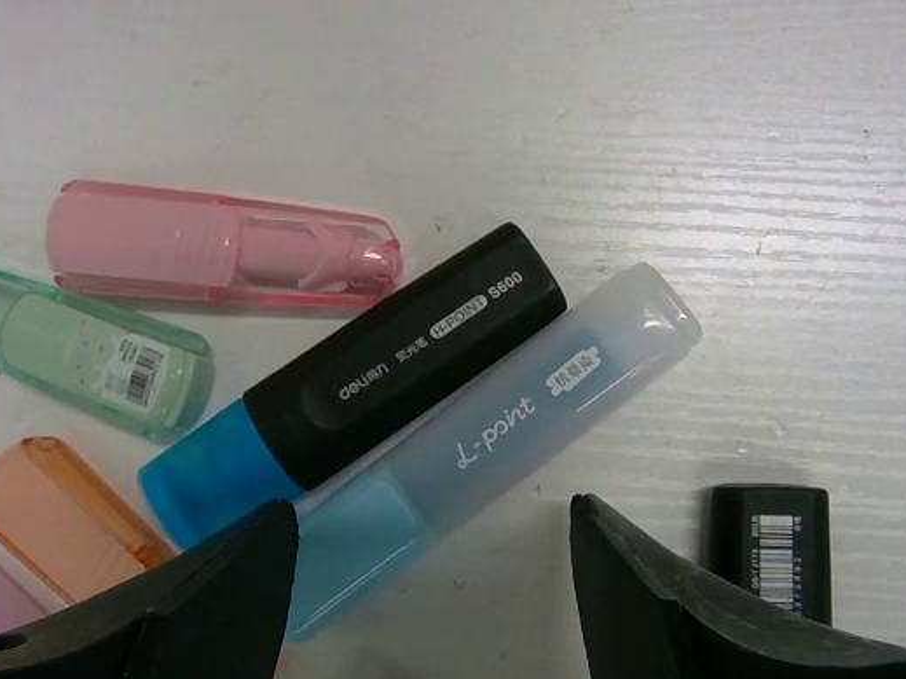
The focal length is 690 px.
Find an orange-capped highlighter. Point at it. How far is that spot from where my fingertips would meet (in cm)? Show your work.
Where the fingertips would meet: at (433, 513), depth: about 14.9 cm
Orange-capped highlighter: at (44, 505), depth: about 16.3 cm
Forward = object depth - fingertip depth = 16.3 - 14.9 = 1.4 cm
Right of the fingertips: about -9.3 cm
Down from the fingertips: about 0.0 cm
Straight-line distance = sqrt(forward^2 + right^2 + down^2) = sqrt(1.4^2 + (-9.3)^2 + 0.0^2) = 9.4 cm
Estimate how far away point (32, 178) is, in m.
0.174
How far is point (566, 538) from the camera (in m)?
0.160
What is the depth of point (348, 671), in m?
0.168
